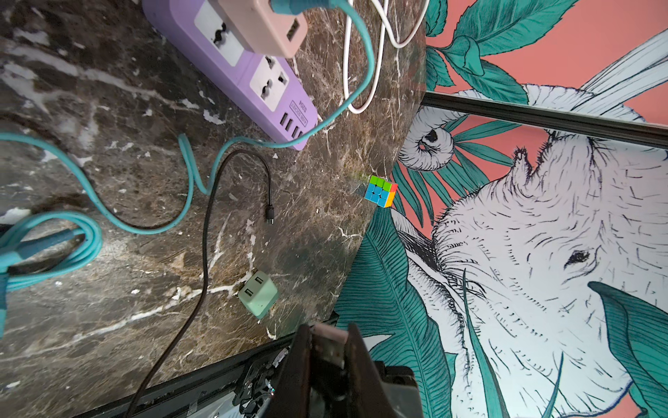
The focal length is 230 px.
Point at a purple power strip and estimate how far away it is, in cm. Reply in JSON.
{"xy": [284, 124], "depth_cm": 22.4}
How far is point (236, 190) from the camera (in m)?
0.24
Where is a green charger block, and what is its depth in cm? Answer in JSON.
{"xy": [258, 295], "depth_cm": 29.3}
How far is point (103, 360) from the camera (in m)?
0.19
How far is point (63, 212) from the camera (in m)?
0.13
